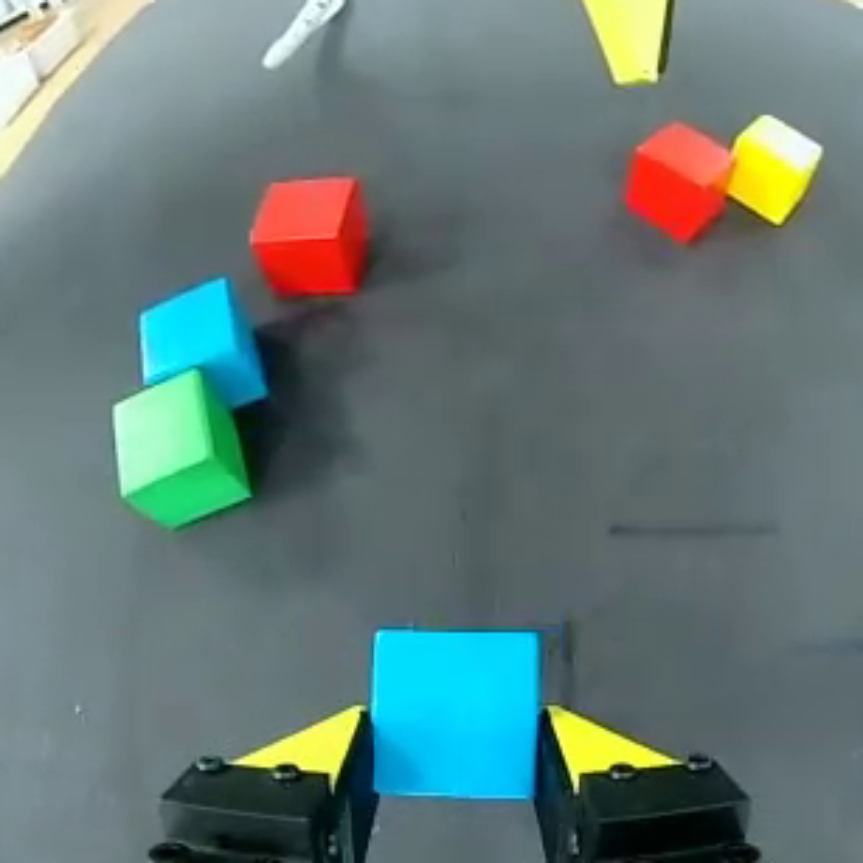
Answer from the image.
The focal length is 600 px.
Relative to the blue cube near <453, 695>, is the green cube near <181, 465> on the left or the right in the image?
(A) right (B) left

(B)

To get to the red cube near <310, 217>, which way along the depth axis does the blue cube near <453, 695> move, closer to the camera or farther from it?
(A) farther (B) closer

(A)

quick one: in the image, would the green cube near <181, 465> go down or up to get to the red cube near <310, 217>?
(A) up (B) down

(A)

Destination is the yellow cube near <774, 156>. Moving the blue cube near <453, 695> there: closer to the camera or farther from the camera?
(A) closer (B) farther

(B)

